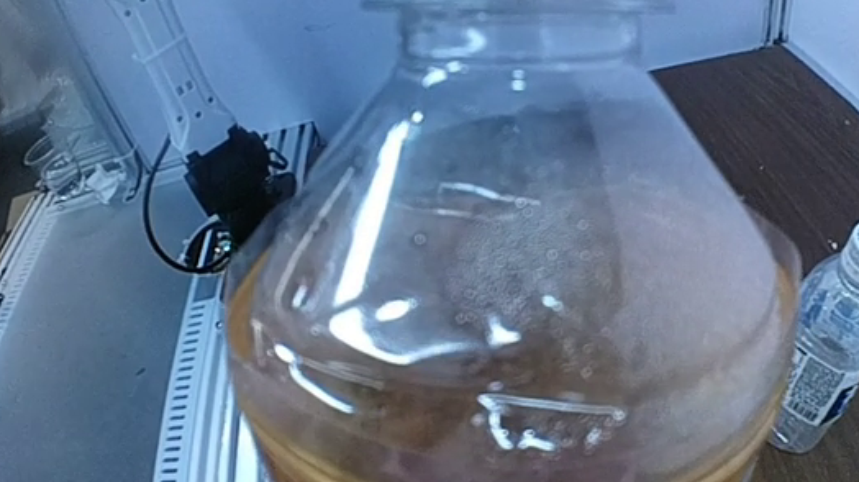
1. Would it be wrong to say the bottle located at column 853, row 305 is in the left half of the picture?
yes
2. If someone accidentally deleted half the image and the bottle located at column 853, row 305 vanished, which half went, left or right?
right
